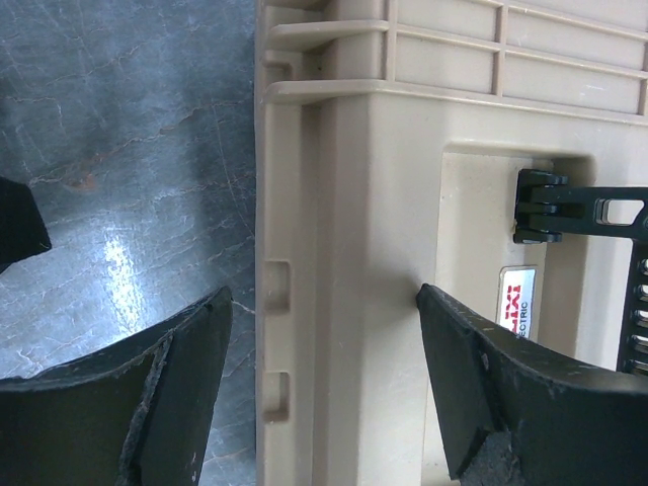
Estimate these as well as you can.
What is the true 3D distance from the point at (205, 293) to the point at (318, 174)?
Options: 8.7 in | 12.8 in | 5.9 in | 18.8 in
8.7 in
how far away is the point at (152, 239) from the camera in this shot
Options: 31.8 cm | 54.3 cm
31.8 cm
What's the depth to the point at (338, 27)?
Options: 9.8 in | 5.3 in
5.3 in
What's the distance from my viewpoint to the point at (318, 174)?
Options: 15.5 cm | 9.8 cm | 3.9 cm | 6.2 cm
15.5 cm
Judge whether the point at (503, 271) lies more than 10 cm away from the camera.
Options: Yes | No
Yes
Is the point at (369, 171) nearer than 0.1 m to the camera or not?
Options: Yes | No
No
